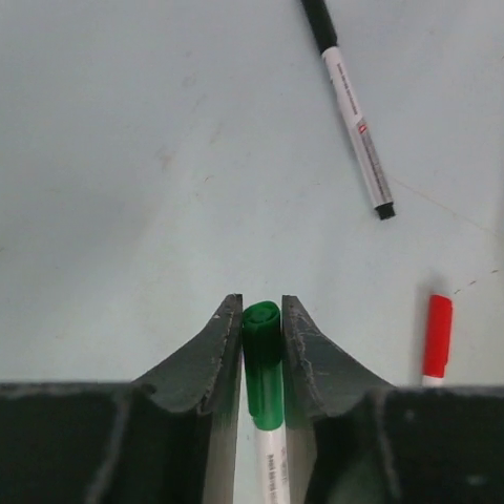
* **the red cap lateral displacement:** right: 91 mm
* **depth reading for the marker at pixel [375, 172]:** 243 mm
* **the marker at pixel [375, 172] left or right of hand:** right
